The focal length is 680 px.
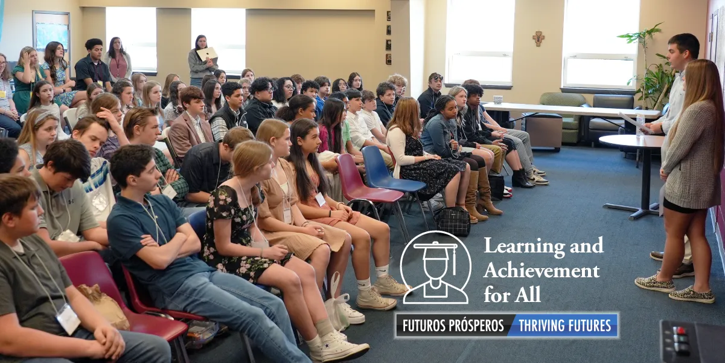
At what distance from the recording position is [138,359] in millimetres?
2365

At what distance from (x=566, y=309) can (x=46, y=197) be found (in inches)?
110

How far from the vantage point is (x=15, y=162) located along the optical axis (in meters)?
2.90

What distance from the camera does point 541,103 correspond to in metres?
11.5

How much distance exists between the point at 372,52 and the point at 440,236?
733 cm

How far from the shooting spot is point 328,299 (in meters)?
3.55

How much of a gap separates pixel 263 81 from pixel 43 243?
3814mm

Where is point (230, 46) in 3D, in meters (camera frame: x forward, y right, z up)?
(13.10, -2.54, 2.60)

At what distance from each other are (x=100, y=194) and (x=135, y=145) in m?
0.72

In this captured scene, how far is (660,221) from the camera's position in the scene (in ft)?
19.4

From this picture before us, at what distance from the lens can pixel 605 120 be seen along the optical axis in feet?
35.0

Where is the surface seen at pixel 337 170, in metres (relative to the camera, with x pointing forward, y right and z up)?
(5.15, -0.19, 0.09)

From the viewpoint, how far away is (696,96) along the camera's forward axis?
3.84 m

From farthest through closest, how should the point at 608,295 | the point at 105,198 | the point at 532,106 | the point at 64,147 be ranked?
the point at 532,106 > the point at 608,295 > the point at 105,198 > the point at 64,147

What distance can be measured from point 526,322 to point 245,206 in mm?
1694

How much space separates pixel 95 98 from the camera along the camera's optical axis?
171 inches

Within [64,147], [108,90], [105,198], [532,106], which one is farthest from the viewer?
[532,106]

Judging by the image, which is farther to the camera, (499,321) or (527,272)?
(527,272)

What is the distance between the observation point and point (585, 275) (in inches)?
178

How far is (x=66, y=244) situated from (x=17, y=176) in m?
0.69

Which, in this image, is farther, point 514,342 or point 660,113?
point 660,113

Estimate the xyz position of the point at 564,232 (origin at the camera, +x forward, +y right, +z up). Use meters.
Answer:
(5.59, 1.66, -0.42)

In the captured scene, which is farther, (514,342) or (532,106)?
(532,106)
